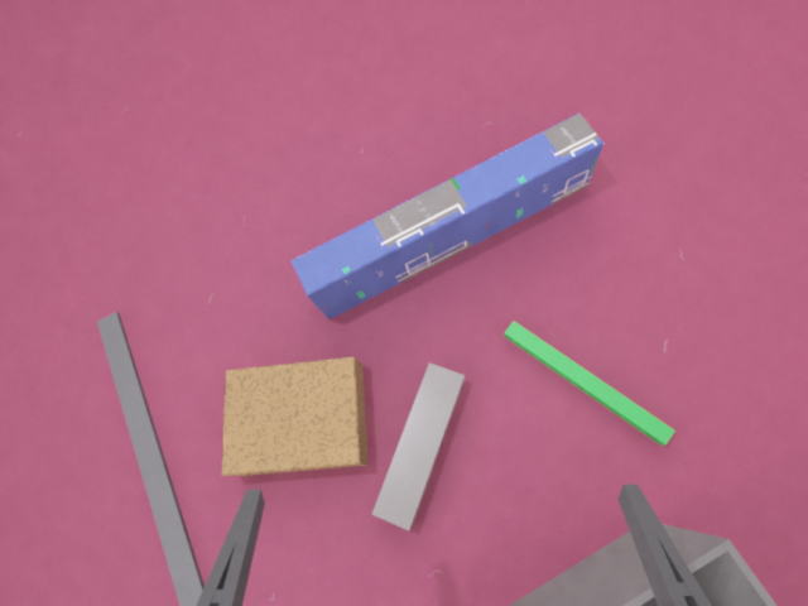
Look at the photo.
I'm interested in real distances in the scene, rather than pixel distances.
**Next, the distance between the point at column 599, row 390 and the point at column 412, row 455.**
~10.0 cm.

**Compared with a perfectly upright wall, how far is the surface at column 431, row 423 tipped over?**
~90°.

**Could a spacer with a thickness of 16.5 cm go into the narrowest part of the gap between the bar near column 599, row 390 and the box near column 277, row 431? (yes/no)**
No.

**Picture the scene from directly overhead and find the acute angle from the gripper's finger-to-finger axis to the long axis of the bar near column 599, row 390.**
~39°.

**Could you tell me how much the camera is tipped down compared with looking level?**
~70°.

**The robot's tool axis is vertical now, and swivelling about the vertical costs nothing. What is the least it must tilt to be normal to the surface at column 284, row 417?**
~0°.

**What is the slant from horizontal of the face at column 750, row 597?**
~90°.

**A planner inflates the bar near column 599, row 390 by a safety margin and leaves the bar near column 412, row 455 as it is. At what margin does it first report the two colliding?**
~3.2 cm.

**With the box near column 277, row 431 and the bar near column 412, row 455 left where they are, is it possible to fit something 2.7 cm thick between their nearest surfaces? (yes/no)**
No.

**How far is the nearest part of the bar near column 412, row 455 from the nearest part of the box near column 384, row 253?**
~5.3 cm.

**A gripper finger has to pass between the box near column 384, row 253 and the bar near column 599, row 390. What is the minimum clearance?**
~5.2 cm.

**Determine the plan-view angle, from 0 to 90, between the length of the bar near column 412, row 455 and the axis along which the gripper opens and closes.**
~68°.

